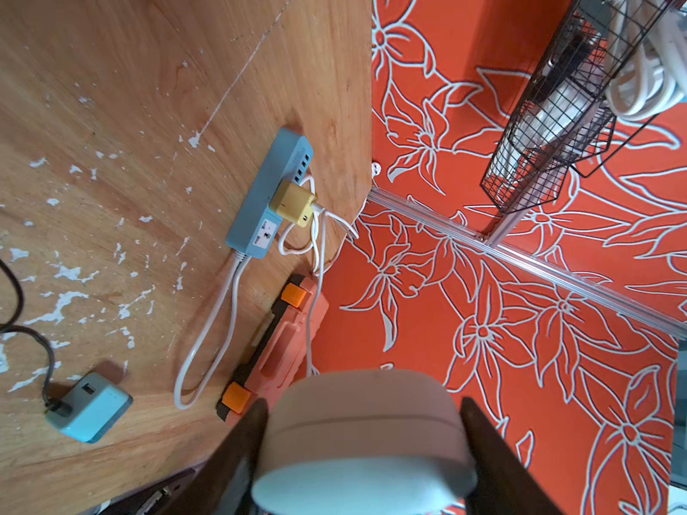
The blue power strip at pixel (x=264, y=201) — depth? 36.1 cm
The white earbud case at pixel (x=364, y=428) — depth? 6.9 cm
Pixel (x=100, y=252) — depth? 23.7 cm
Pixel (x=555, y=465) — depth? 66.5 cm
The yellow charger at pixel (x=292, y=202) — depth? 35.3 cm
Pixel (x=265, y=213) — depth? 36.4 cm
